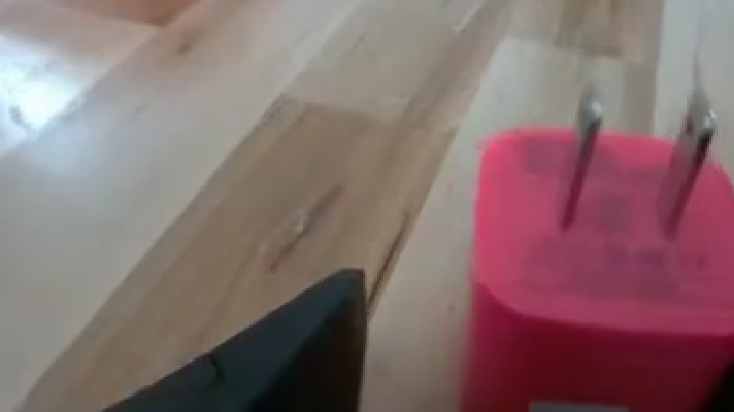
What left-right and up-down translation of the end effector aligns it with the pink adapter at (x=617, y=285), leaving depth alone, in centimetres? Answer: 0.7 centimeters to the right and 2.1 centimeters up
